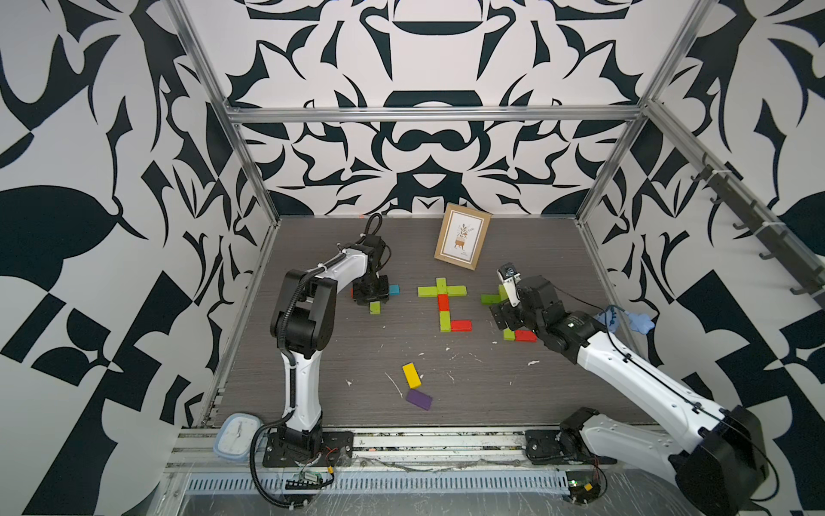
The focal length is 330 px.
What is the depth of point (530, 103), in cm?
93.7
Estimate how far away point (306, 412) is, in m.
0.627
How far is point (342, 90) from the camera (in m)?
0.909
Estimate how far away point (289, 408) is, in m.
0.623
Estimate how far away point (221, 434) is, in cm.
75.1
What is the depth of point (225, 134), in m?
0.969
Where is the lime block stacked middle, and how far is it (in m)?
(441, 284), 1.027 m
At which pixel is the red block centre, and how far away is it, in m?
(443, 301), 1.012 m
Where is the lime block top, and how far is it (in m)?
(426, 291), 1.011 m
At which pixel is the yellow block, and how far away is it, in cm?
(411, 373), 85.9 cm
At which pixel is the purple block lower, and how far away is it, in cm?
(417, 397), 83.6 cm
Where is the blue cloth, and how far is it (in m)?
(609, 317), 0.863 m
